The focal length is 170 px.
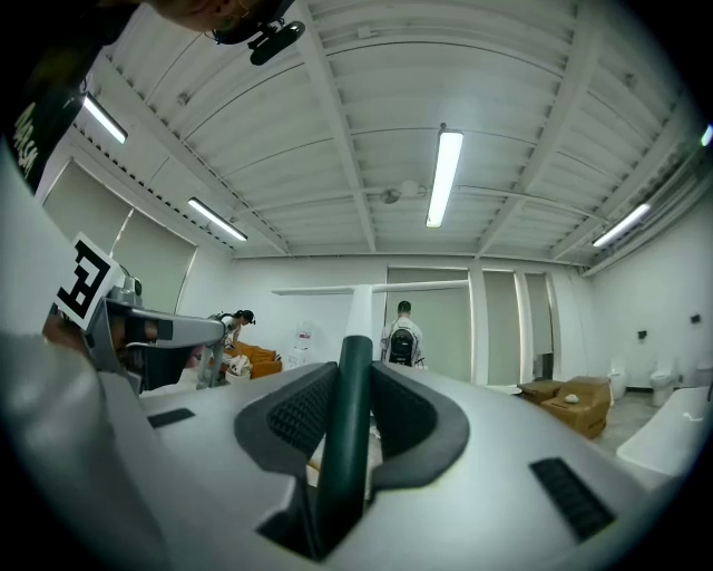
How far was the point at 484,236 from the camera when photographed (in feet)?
7.415

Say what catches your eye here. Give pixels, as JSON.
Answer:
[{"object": "green handle", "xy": [349, 425]}]

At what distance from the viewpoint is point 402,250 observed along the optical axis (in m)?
2.869

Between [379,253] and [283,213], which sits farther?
[379,253]

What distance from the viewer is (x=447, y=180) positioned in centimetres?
124.5

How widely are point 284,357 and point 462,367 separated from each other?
3147 mm

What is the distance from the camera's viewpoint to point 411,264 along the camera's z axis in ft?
9.916

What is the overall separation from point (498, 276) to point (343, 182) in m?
3.108

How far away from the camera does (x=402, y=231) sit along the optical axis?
262.3 cm

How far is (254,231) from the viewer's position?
3048 mm

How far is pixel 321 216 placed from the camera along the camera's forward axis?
2503 mm

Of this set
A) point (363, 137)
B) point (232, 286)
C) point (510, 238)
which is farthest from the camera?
point (232, 286)

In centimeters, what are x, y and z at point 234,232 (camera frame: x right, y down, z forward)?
(-204.4, -82.0, 239.2)

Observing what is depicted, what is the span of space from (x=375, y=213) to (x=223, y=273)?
4137mm

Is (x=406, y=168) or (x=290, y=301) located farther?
(x=290, y=301)

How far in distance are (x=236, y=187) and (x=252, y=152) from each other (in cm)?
74.3

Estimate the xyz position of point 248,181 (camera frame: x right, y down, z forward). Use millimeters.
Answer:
(-1425, -1329, 1805)

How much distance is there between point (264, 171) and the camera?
166.5cm
